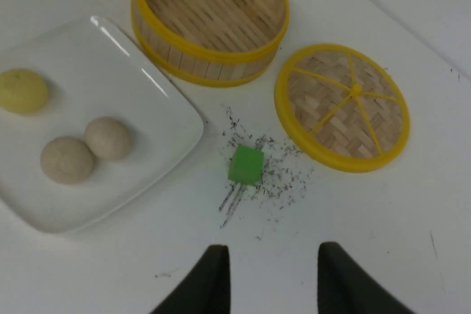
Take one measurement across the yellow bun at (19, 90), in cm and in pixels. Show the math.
Physical size: about 5.1 cm
Endpoints: (19, 68), (19, 113)
Size in pixels = 113 - 68 = 45 px
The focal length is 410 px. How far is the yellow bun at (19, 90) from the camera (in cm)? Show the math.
Depth = focal length * physical size / size in pixels = 410 * 5.1 / 45 = 46.5 cm
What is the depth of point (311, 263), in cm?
51.0
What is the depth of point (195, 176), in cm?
51.8
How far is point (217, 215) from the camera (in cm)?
50.3
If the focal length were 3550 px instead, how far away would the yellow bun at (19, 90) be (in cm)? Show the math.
Depth = focal length * physical size / size in pixels = 3550 * 5.1 / 45 = 402.3 cm
